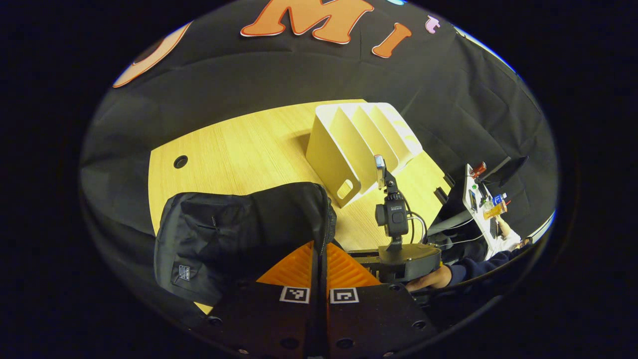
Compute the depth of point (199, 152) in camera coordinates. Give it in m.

The depth is 0.44 m.

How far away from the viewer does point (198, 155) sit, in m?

About 0.43 m from the camera.

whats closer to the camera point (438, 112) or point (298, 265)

It's point (298, 265).

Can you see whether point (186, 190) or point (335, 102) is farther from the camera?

I think point (335, 102).

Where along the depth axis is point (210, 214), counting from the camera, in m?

About 0.30 m from the camera.

